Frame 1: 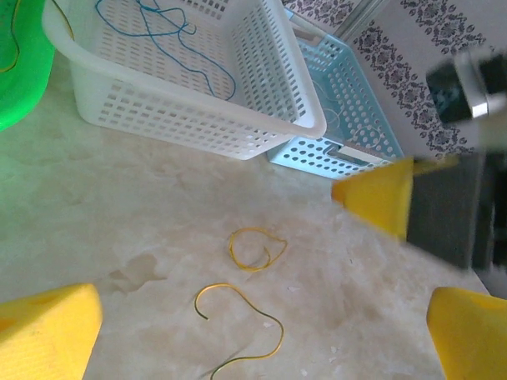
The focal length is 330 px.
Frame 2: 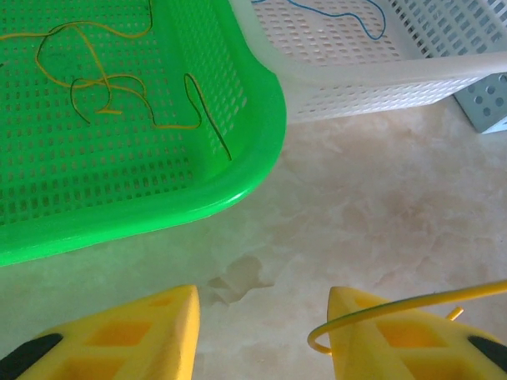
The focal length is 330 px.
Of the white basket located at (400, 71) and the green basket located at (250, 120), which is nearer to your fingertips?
In the comparison of the white basket located at (400, 71) and the green basket located at (250, 120), the gripper's nearest is the green basket.
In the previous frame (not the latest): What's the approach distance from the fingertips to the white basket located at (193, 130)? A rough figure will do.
The forward distance from the fingertips along the gripper's pointing direction to the white basket located at (193, 130) is 24 cm.
